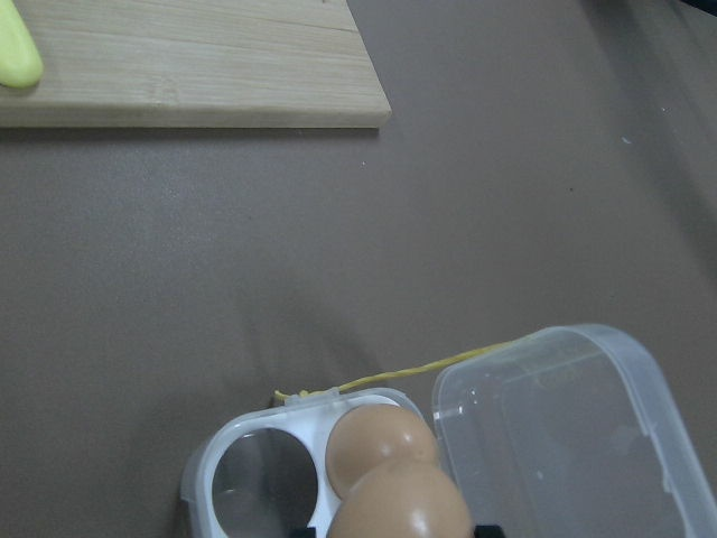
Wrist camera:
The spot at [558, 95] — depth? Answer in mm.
Roughly 494 mm.
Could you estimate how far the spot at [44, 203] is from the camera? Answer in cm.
Roughly 21.8 cm.
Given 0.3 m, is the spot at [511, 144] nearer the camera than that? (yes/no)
No.
